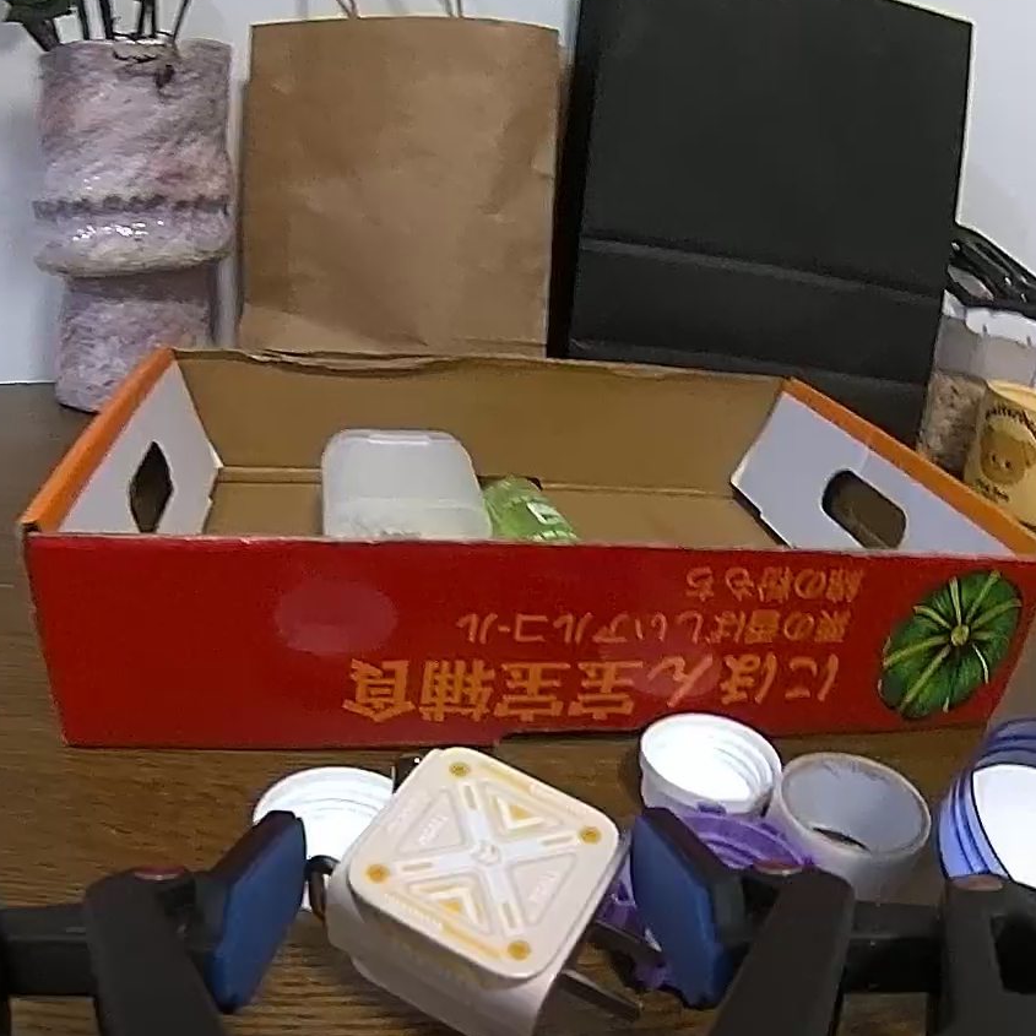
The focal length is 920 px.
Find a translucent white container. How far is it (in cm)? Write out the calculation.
Position in the image: (399, 486)
Opposite edges: (321, 484), (478, 484)
Span in pixels = 478 - 321 = 157 px
Physical span ≈ 6.4 cm
Distance = focal length × physical span / span in pixels = 920 × 6.4 / 157 = 37.5 cm
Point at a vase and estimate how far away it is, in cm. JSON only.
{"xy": [129, 216], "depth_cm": 48.7}
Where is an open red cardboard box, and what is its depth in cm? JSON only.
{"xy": [540, 645], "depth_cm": 25.8}
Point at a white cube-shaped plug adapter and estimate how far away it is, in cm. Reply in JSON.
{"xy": [478, 890], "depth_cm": 14.1}
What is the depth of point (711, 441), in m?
0.483
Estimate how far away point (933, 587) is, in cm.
27.0
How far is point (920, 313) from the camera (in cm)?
54.3
